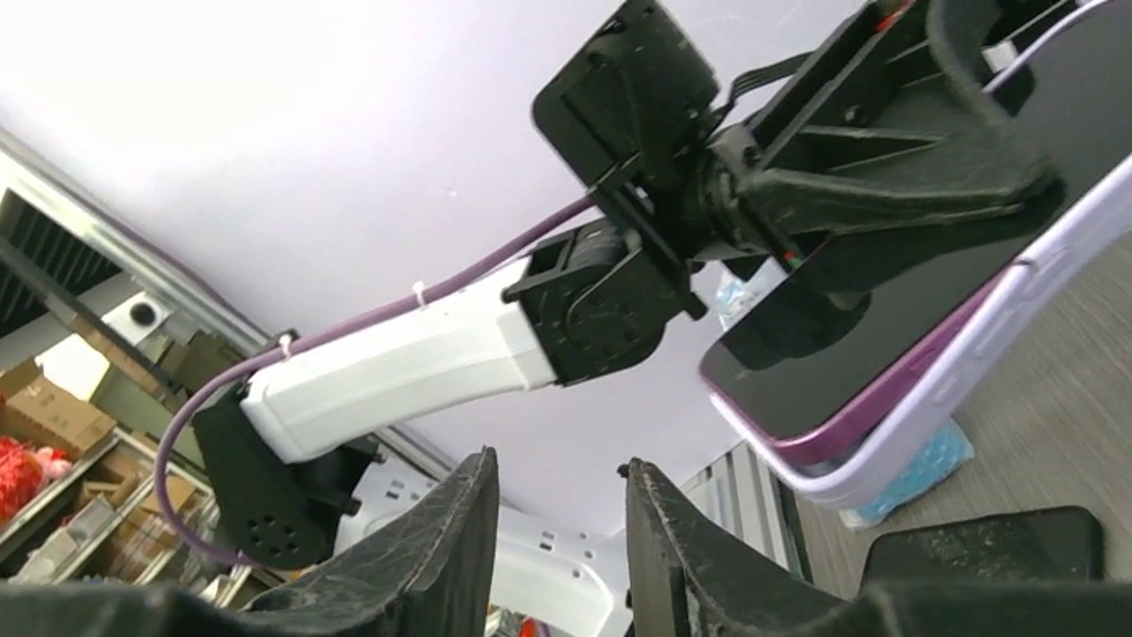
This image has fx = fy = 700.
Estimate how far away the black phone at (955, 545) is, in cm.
44.7
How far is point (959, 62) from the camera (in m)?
0.19
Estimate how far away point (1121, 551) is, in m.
0.39
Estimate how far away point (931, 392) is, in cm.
14.0
